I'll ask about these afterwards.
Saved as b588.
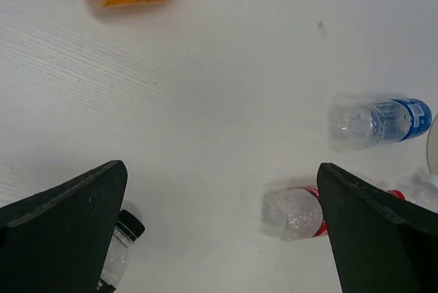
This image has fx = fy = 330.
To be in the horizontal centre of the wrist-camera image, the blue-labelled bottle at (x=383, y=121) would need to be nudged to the left.
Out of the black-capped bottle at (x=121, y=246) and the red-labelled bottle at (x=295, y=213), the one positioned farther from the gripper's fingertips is the red-labelled bottle.
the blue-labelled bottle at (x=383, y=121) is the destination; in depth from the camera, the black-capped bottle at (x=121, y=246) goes farther
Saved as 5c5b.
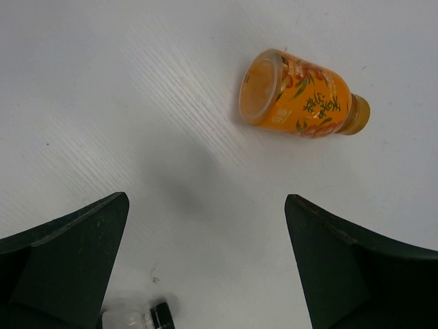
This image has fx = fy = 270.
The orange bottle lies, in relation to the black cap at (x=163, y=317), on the right side of it in the image.
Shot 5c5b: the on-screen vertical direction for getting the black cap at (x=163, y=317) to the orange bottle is up
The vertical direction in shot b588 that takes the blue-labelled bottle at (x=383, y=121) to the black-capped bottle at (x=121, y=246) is down.
